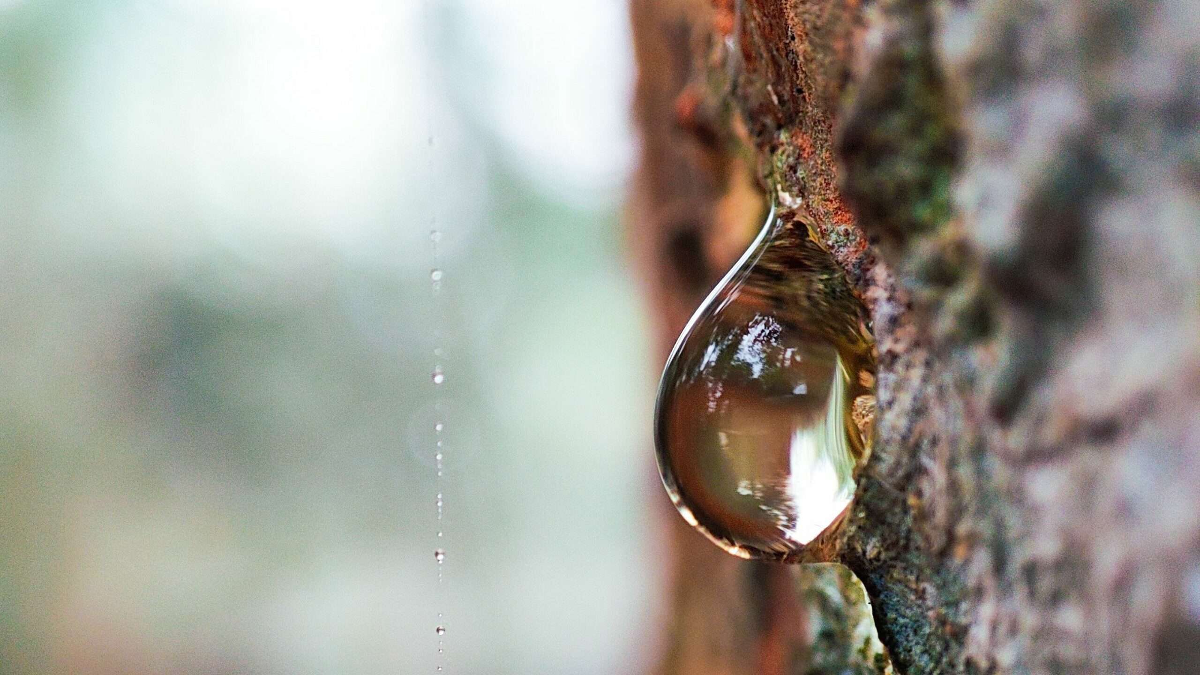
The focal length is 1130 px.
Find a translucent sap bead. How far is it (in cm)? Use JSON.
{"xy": [768, 399], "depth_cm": 4.0}
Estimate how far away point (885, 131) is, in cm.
3.4
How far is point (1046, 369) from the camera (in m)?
0.029
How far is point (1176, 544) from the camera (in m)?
0.025
